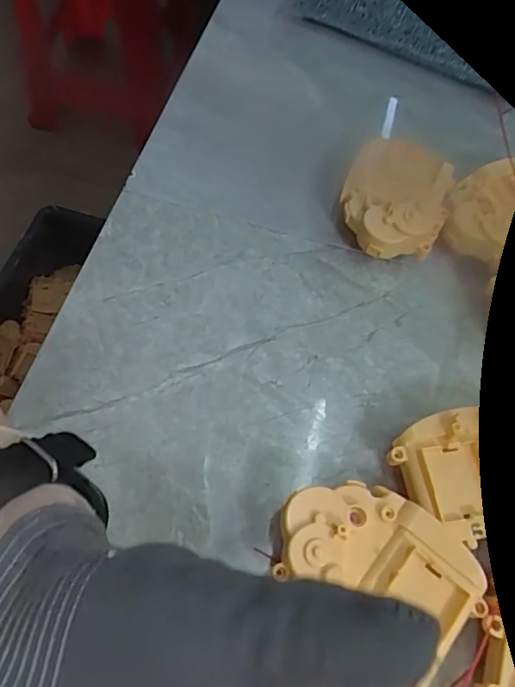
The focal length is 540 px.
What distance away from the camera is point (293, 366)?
0.35m

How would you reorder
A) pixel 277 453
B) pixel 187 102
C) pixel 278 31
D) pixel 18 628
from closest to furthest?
pixel 18 628, pixel 277 453, pixel 187 102, pixel 278 31

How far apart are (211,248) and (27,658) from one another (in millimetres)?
293

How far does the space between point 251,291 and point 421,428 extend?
145 mm

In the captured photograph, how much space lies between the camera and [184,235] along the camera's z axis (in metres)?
0.39

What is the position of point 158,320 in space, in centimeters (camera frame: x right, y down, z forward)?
(-6.5, -1.5, 35.6)

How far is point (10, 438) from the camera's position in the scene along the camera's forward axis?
0.20m

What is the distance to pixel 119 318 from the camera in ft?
1.16

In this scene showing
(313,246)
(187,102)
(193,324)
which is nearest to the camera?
(193,324)

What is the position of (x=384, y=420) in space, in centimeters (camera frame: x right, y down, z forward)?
(7.9, 4.8, 33.7)

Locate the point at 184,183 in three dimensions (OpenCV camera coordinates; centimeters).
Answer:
(-5.5, -12.2, 41.4)

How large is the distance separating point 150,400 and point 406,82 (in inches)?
17.22

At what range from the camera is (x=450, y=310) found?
0.38m

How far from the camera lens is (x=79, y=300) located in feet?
1.17

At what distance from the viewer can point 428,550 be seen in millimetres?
270

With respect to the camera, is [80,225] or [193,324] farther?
[80,225]

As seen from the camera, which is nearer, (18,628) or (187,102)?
(18,628)

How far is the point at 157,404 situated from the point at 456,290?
226 millimetres

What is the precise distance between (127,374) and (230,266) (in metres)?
0.11

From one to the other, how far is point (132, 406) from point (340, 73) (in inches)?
15.64

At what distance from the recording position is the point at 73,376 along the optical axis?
328 mm

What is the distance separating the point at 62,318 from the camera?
34.6 centimetres
